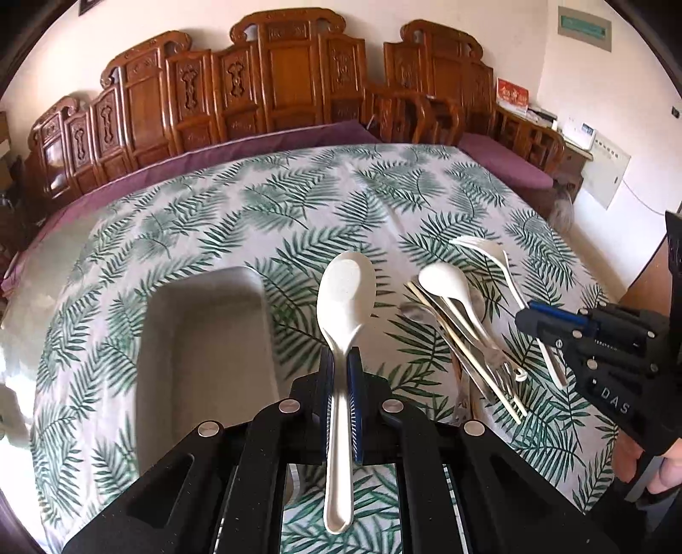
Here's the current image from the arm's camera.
Input: Of the two, the surface at [374, 250] and the surface at [361, 269], which one is farther back? Tell me briefly.
Output: It's the surface at [374, 250].
Input: How much extra distance from the camera does the surface at [238, 75] have compared with the surface at [492, 352], in inches? Tell me briefly.
Output: My estimate is 22.7 inches.
Input: Work out which of the surface at [482, 264] and the surface at [309, 382] is closer to the camera. Tell me briefly.
Output: The surface at [309, 382], it seems.
Input: Estimate depth: the surface at [423, 95]. (Unit: inches) Tell me briefly.
Output: I'd say 23.3 inches.
Input: dist the surface at [492, 352] to the surface at [361, 269], in inches? Tell me briefly.
Output: ~6.9 inches
